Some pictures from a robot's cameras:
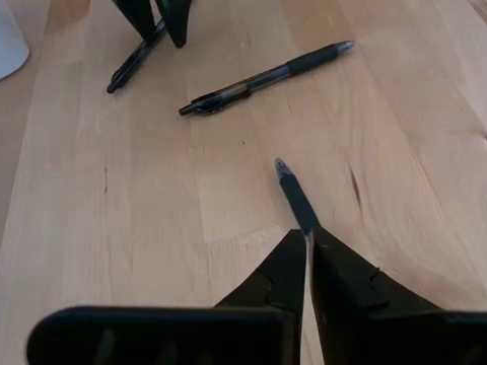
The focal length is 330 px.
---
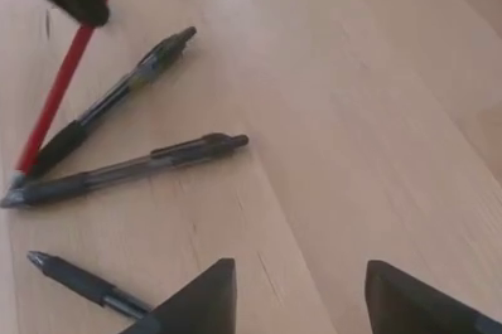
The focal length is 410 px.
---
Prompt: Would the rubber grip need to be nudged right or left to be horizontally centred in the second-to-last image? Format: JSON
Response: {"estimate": "left"}

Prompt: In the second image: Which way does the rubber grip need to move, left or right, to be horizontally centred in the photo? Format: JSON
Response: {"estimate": "right"}

